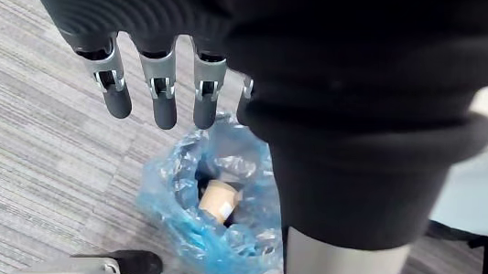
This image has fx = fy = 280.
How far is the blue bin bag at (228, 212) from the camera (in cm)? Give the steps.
Real size: about 21.0 cm
Edges: (179, 143), (268, 268)
Size in the image = sqrt((268 - 179)^2 + (268 - 143)^2) = 153 px
Depth = focal length * real size / size in the image = 280 * 21.0 / 153 = 38.4 cm
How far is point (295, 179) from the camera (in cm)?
6.4
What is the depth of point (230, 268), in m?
0.360
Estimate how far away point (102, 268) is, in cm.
30.4
